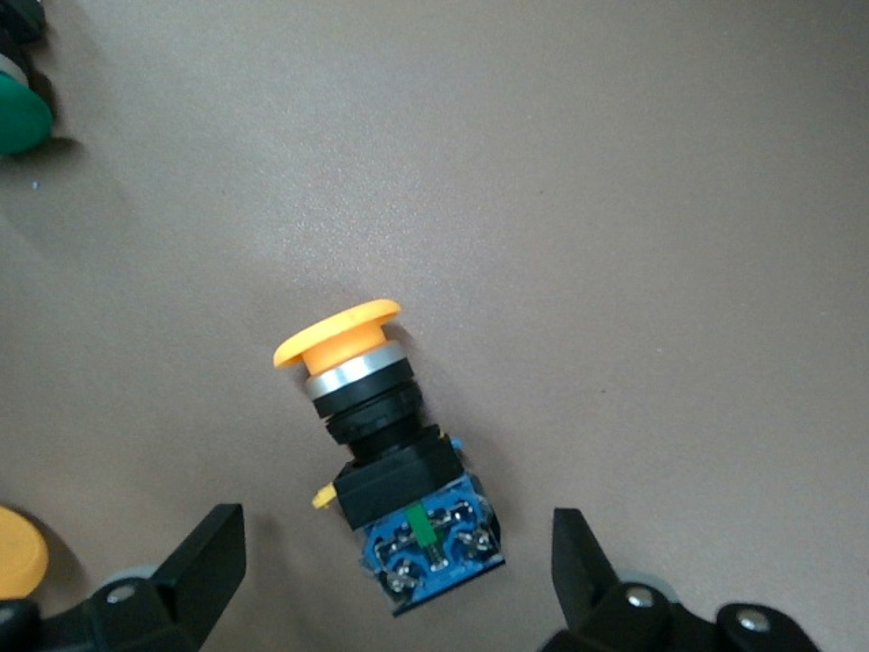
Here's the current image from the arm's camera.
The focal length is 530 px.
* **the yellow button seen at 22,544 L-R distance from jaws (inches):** 4.2 left
